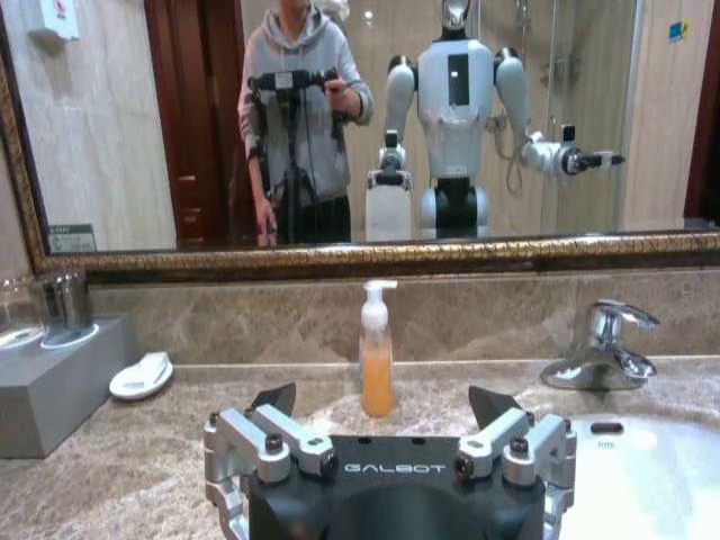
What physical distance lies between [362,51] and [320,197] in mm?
1412

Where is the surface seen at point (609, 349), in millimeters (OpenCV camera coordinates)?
(329, 76, 492)

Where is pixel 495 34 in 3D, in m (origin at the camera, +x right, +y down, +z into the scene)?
(0.839, -1.150, 2.349)

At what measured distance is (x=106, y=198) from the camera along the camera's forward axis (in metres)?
0.831

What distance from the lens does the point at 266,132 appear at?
1.402 meters

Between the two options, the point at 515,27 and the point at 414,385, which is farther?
the point at 515,27

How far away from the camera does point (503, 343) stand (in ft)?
1.948

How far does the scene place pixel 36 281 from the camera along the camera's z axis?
527 mm

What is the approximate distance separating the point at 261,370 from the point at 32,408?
0.282m

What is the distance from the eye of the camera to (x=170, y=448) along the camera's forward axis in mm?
458

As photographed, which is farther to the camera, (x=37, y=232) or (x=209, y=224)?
(x=209, y=224)

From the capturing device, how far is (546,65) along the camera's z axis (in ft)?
7.586

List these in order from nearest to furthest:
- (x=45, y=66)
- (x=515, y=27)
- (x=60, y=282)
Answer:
(x=60, y=282), (x=45, y=66), (x=515, y=27)

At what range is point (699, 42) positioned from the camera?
1.506 m

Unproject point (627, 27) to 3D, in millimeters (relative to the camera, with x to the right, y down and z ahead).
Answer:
(1380, -969, 1926)

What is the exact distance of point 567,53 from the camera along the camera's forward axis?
7.365 ft

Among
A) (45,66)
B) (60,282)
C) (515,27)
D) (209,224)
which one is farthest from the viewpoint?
(515,27)

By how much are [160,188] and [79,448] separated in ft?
2.252

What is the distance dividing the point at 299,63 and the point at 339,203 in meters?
0.411

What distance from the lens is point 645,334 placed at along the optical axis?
58.1 cm

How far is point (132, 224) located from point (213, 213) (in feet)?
2.877

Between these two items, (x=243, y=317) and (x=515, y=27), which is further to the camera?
(x=515, y=27)

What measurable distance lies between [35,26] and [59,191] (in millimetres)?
222
